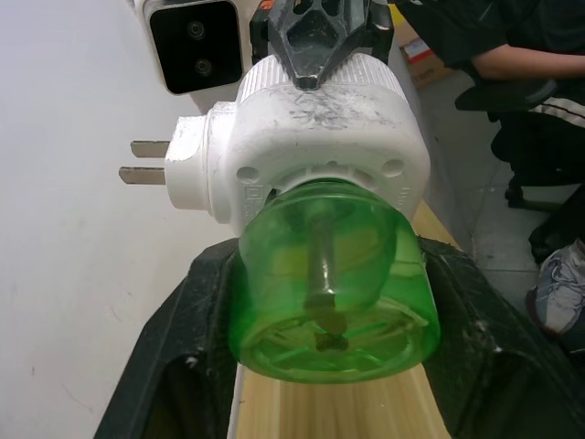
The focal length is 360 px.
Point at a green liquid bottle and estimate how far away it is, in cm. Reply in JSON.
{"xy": [334, 305], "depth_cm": 6.2}
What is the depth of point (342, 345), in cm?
7.1
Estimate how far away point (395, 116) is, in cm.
8.4
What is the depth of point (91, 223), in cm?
34.0
